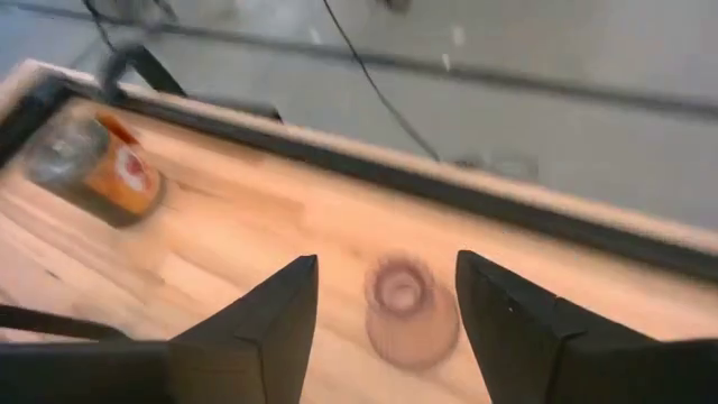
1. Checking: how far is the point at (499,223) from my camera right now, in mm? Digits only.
295
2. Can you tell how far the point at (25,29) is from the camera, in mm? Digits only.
2618
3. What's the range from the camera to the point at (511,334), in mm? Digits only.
75
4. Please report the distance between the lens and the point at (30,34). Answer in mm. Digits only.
2554
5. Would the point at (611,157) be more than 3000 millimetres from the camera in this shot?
nope
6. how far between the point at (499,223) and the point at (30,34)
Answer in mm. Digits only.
3533
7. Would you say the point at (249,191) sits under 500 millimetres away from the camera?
yep
